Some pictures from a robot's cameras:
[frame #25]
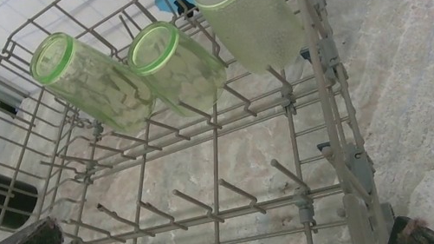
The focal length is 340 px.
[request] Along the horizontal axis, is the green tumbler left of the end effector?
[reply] yes
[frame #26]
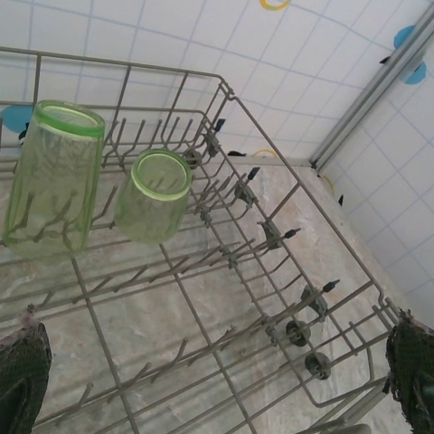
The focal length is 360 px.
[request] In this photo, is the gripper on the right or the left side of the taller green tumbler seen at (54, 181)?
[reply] right
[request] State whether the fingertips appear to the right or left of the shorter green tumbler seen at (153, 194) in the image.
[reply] right
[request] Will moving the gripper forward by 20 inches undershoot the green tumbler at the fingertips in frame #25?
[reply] no
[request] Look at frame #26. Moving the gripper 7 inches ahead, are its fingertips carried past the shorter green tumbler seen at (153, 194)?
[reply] no
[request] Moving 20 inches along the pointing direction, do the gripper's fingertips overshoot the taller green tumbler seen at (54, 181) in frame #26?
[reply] yes
